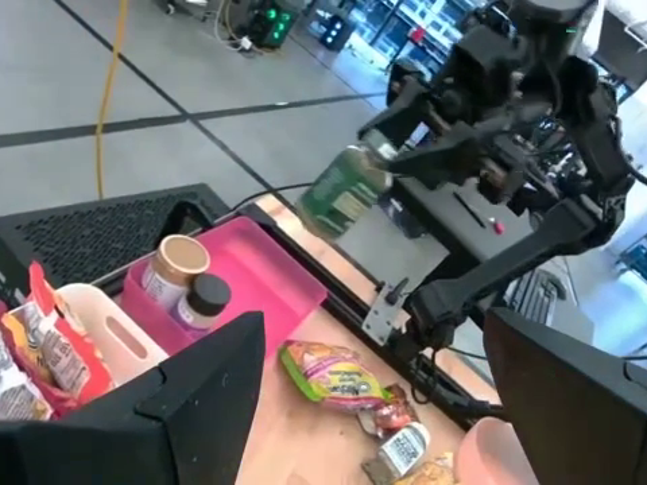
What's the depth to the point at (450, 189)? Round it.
roughly 4 feet
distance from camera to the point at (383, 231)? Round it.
roughly 11 feet
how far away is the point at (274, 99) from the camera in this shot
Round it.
roughly 13 feet
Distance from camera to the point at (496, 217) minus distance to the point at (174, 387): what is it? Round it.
roughly 4 feet
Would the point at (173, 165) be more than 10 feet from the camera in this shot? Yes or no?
no
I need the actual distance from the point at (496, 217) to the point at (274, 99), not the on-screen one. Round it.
roughly 10 feet
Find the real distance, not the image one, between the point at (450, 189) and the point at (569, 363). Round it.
roughly 4 feet
